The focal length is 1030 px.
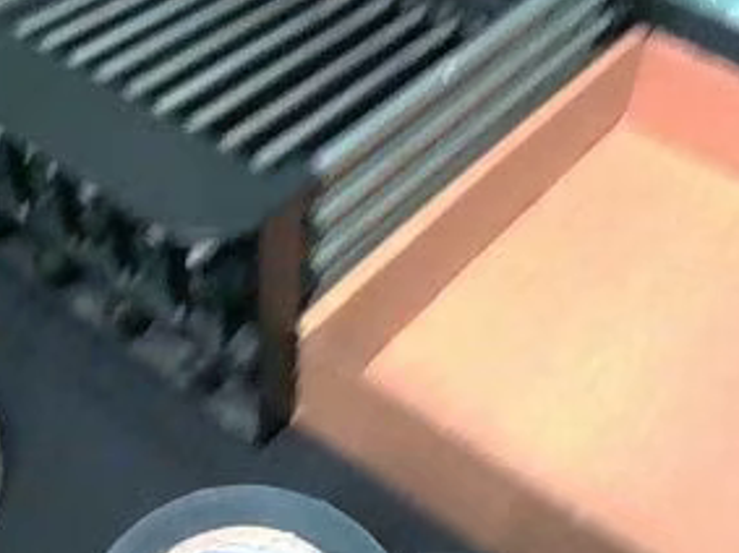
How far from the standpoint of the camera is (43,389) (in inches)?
11.72

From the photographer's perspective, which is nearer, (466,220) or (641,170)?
(466,220)

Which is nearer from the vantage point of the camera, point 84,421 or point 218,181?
point 218,181

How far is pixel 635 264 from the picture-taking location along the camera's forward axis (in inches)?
13.88

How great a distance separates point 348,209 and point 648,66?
17.1 centimetres

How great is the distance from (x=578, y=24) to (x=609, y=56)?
0.02 metres

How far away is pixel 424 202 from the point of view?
0.32 metres

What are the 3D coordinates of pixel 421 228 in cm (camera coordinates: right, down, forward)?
(1.5, -1.4, 29.9)

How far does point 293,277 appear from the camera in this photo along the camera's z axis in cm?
25.7

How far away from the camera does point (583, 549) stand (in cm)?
24.1

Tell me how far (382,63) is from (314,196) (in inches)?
7.35

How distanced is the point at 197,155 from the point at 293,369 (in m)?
0.07

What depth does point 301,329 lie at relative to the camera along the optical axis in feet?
0.88

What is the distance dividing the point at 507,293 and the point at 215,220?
0.14 metres

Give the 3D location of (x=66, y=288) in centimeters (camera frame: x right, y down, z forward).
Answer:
(-9.5, 0.4, 32.0)

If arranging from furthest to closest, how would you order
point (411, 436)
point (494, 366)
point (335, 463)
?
point (494, 366) → point (335, 463) → point (411, 436)

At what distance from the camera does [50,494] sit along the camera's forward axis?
27.3 centimetres

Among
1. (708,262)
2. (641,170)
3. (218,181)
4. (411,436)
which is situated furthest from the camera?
(641,170)

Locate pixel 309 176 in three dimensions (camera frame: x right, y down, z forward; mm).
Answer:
(-14, -24, 245)

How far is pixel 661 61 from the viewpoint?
1.267 feet

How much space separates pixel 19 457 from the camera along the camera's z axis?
0.921 ft

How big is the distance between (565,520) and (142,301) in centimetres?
13.4

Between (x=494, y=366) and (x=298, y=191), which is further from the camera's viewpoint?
(x=494, y=366)
